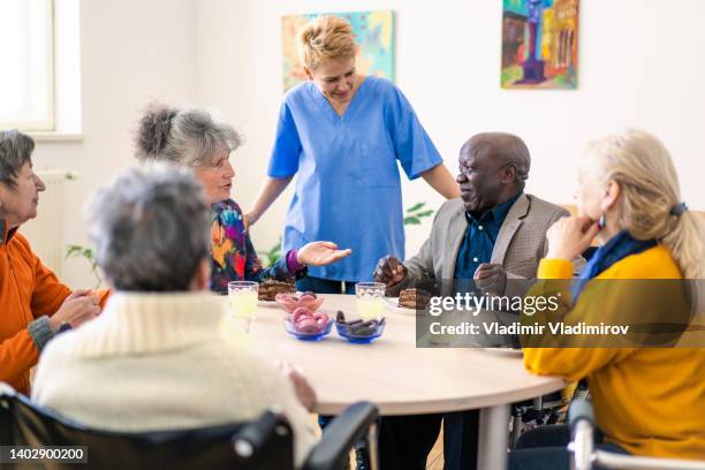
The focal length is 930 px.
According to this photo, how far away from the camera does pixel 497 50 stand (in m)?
4.79

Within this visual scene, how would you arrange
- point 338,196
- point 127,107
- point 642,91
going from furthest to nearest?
point 127,107 → point 642,91 → point 338,196

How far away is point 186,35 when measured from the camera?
18.7ft

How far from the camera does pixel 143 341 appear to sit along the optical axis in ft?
4.32

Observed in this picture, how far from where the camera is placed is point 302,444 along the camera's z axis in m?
1.41

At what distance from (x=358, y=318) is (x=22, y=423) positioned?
1130 millimetres

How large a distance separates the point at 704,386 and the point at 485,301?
27.0 inches

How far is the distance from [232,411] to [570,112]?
3624 mm

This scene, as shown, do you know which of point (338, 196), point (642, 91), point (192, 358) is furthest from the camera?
point (642, 91)

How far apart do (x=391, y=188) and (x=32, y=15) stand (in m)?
2.51

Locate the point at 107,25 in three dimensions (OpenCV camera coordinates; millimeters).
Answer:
(-1332, -1138, 5035)

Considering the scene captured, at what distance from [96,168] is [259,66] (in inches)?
46.8

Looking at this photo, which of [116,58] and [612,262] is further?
[116,58]

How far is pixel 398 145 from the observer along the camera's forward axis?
3426 mm

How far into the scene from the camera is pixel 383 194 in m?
3.39

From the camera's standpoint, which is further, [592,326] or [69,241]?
[69,241]

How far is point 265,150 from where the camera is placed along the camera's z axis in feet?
18.5

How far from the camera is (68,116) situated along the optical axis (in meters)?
4.96

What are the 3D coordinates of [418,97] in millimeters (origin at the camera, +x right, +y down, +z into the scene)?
(360, -749, 5035)

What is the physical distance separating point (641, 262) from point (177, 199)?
107 centimetres

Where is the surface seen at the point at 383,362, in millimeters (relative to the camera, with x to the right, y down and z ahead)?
(67, 280, 2037)

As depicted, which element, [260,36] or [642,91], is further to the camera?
[260,36]

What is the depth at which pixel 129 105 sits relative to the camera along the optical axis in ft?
17.2
